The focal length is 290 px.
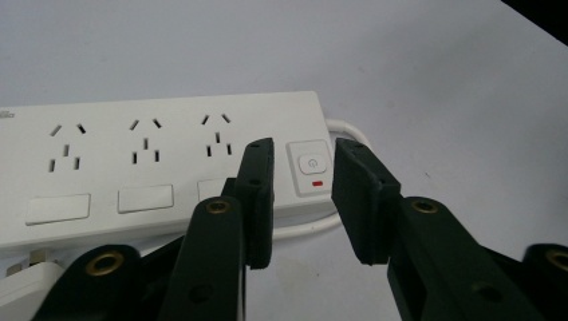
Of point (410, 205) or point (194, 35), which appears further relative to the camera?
point (194, 35)

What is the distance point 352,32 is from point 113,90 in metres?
0.219

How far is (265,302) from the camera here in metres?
0.167

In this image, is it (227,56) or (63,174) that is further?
(227,56)

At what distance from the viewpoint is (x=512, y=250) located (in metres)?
0.212

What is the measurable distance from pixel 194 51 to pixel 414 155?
0.199 meters

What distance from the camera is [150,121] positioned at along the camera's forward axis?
7.17 inches

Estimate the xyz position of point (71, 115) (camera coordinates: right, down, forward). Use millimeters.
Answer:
(-129, -27, 175)

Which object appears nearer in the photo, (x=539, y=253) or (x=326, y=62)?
(x=539, y=253)

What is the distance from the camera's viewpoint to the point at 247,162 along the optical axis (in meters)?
0.093

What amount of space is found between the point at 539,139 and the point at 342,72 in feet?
0.635

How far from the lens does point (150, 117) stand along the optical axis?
183mm

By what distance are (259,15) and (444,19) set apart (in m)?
0.210

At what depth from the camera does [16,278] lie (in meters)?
0.130

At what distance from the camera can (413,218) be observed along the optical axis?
0.231ft

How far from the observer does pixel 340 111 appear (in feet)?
0.784

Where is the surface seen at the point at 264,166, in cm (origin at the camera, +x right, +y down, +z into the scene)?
(-0.6, 0.2, 9.0)

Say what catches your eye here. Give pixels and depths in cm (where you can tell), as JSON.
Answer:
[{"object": "square power button", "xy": [310, 165], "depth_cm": 18.4}, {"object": "white cord", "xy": [338, 130]}, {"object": "strip", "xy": [154, 161], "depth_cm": 17.1}]
